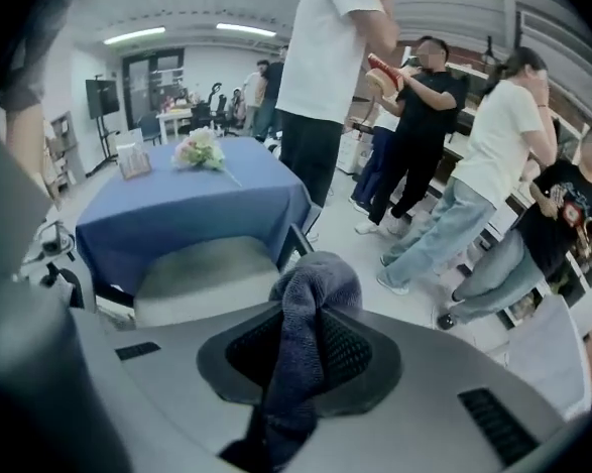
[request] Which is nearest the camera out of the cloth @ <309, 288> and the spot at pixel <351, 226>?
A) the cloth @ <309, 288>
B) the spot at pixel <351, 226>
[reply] A)
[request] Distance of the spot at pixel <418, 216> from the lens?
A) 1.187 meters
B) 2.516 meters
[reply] A)
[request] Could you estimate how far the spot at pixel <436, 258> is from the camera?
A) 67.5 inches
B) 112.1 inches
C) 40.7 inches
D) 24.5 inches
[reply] D)
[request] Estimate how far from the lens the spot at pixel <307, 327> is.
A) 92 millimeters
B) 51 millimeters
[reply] A)
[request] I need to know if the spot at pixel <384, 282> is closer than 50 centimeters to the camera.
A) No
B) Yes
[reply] A)
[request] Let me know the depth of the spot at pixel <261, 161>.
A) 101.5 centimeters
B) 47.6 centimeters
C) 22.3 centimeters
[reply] B)
